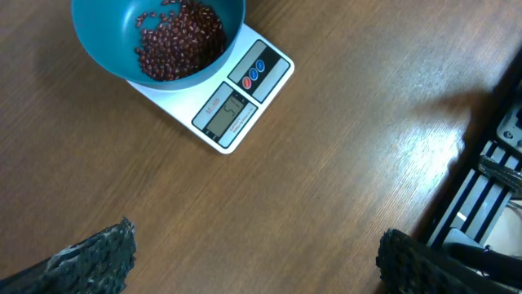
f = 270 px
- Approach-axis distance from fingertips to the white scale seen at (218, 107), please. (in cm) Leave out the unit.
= 24.7
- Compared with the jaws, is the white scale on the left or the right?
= left
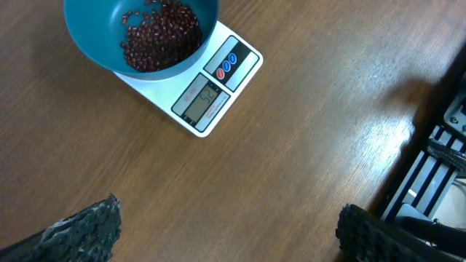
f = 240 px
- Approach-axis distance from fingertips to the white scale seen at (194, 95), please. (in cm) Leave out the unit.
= 24.7
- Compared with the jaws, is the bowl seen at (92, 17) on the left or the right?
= left
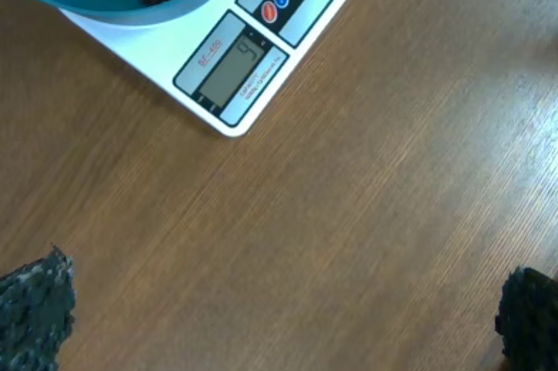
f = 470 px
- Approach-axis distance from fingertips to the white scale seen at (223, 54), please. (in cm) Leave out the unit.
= 24.7
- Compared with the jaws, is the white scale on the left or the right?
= left
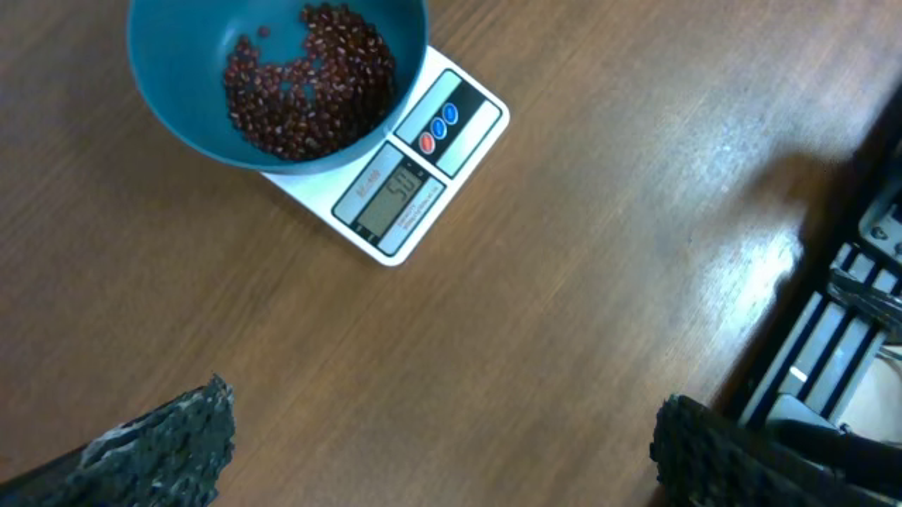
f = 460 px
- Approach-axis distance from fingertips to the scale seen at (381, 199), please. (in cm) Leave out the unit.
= 24.2
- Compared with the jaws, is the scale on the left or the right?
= left
